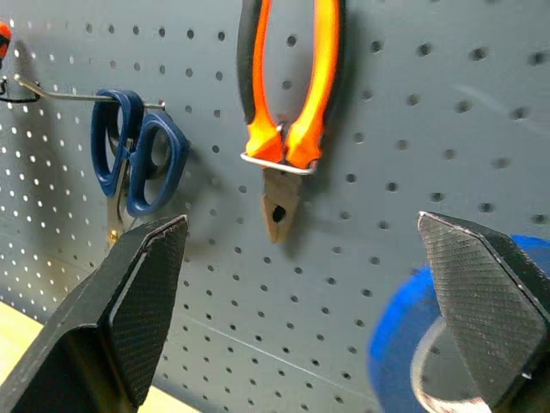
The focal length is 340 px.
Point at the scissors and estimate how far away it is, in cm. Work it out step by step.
Location: (123, 181)
Edges: (128, 91), (153, 212)
Apparent span = sqrt((153 - 128)^2 + (212 - 91)^2) = 124 px
Physical span ≈ 8.6 cm
Distance from the camera = focal length * physical span / apparent span = 340 * 8.6 / 124 = 23.6 cm
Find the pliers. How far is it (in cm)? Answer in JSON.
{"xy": [287, 155], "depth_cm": 20.5}
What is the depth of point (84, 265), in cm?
36.4
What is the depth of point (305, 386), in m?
0.29
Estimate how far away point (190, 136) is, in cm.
25.4
